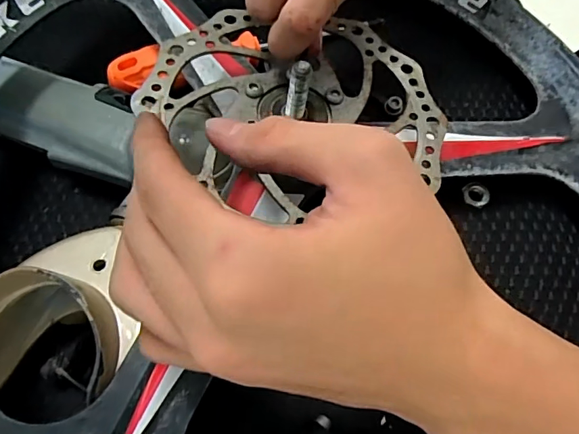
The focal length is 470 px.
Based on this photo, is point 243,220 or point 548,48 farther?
point 548,48

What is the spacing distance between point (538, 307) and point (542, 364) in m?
0.163

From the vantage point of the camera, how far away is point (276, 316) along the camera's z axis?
120 millimetres

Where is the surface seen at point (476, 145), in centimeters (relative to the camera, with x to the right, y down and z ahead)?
(11.1, -4.2, 27.7)

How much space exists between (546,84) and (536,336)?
0.786 ft

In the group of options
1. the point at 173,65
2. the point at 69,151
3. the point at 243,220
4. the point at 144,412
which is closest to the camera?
the point at 243,220

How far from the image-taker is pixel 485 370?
0.134 metres

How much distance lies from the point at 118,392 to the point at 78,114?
180 millimetres

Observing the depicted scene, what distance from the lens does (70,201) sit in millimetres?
314

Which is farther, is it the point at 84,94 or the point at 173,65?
the point at 84,94

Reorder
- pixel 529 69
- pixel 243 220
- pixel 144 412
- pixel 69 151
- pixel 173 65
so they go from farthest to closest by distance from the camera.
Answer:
pixel 529 69, pixel 69 151, pixel 173 65, pixel 144 412, pixel 243 220

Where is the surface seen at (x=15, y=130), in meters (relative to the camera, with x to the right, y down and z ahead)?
(-0.175, -0.055, 0.299)

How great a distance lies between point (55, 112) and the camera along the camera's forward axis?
11.72 inches

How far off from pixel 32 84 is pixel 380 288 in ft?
0.962

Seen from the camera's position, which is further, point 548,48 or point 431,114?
point 548,48

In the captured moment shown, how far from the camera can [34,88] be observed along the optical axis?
0.312m

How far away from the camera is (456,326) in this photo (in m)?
0.135

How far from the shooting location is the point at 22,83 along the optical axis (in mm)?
314

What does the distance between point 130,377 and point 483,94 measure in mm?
289

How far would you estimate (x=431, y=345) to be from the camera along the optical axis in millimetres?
134

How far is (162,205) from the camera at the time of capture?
0.137 m

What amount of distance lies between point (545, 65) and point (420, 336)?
0.267 metres

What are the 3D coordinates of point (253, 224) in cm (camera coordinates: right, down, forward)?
(-1.0, 0.2, 12.7)
